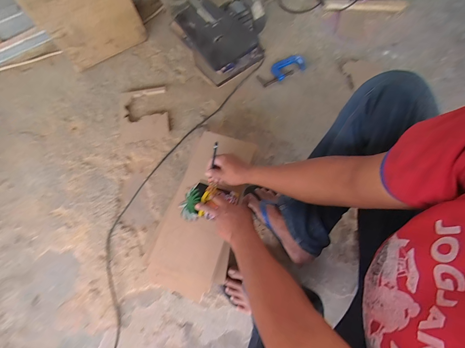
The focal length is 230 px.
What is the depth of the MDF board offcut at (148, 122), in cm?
85.6
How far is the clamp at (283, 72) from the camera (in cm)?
88.3
